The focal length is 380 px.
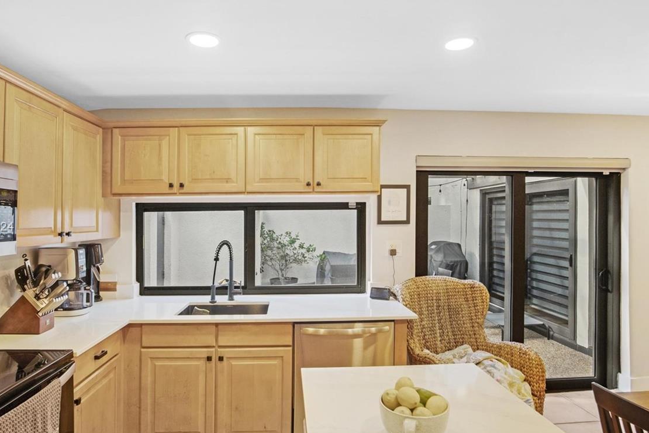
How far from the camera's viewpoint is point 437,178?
3404 mm

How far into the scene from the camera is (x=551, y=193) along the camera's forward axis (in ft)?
11.9

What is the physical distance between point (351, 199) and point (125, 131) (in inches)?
72.0

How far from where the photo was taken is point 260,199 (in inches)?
123

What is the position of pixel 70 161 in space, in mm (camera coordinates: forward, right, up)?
(2287, -1622, 351)

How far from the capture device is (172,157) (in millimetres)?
2683

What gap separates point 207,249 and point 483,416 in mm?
2452

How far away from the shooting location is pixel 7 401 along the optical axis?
1.29 m

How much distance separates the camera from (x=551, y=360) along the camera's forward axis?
142 inches

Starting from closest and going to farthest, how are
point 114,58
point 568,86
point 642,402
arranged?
point 642,402 < point 114,58 < point 568,86

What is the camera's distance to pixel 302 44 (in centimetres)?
204

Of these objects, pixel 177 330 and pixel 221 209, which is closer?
pixel 177 330

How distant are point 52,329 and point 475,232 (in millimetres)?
3330

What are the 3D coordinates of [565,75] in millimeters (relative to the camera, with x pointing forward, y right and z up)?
(2578, 1521, 898)

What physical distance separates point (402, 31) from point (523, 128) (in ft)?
6.50

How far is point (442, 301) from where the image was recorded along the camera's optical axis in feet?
9.65

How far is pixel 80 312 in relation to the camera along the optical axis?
229cm

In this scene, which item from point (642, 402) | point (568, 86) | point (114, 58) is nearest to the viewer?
point (642, 402)

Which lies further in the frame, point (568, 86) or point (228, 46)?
point (568, 86)

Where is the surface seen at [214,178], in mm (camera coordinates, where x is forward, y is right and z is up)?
(2709, -815, 273)

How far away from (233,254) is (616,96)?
126 inches

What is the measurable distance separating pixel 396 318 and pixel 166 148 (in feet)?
6.57

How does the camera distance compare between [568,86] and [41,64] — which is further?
[568,86]
